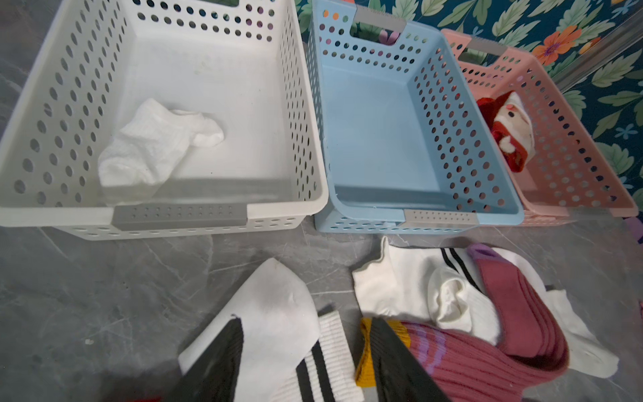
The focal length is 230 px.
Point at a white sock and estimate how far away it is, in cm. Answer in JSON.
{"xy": [273, 306], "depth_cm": 20.0}
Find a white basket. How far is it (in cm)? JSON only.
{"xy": [215, 59], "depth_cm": 31.1}
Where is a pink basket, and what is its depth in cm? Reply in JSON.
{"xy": [568, 185], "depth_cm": 34.9}
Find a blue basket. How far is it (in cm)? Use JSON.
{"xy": [416, 171], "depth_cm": 33.1}
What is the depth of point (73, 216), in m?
0.132
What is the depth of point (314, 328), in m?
0.205
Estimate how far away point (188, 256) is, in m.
0.213
